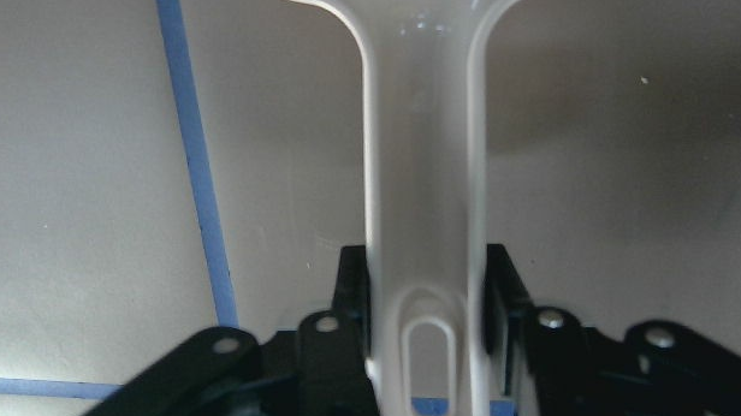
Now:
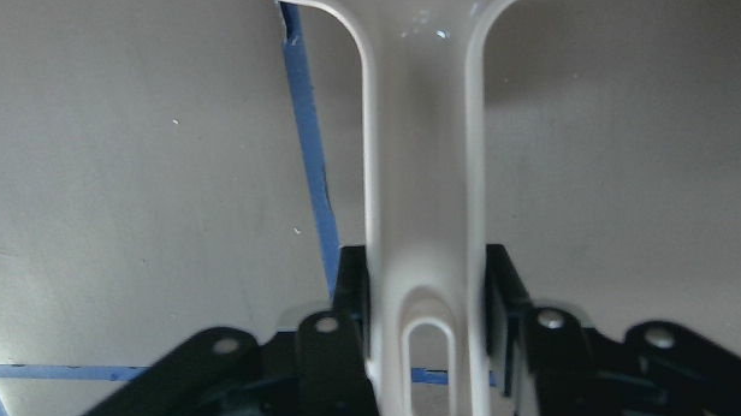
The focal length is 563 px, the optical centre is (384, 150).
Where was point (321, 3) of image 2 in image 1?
moved
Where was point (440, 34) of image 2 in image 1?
moved
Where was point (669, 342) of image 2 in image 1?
on the gripper
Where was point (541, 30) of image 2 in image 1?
out of view
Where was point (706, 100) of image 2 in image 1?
out of view
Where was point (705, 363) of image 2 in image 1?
on the gripper
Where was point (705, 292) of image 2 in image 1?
out of view
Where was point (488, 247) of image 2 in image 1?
on the gripper
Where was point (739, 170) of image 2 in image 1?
out of view
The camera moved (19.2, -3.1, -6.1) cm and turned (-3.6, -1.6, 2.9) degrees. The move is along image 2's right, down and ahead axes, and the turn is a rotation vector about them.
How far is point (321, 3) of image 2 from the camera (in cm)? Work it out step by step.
Same point in image 1: it moved, so can't triangulate
Estimated depth ≈ 15.3 cm
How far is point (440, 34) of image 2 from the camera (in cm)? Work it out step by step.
Same point in image 1: it moved, so can't triangulate
Estimated depth ≈ 15.6 cm
